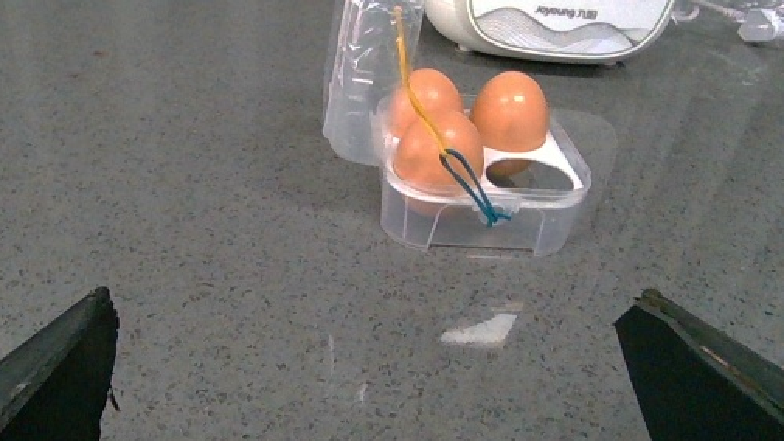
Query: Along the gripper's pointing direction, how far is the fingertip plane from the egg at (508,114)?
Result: The remaining forward travel before the fingers are even with the egg at (508,114) is 218 millimetres.
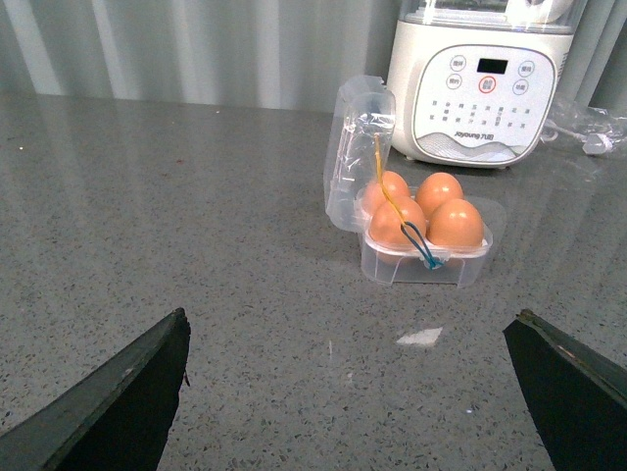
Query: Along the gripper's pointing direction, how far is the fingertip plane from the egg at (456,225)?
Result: The remaining forward travel before the fingers are even with the egg at (456,225) is 176 millimetres.
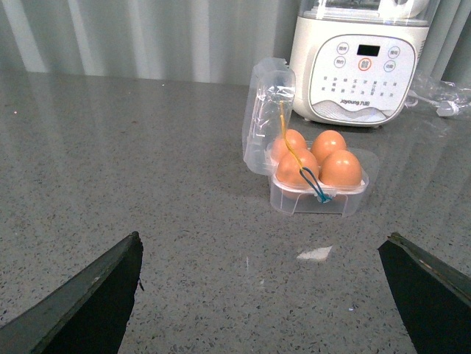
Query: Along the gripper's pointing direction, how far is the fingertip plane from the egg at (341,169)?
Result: The remaining forward travel before the fingers are even with the egg at (341,169) is 176 millimetres.
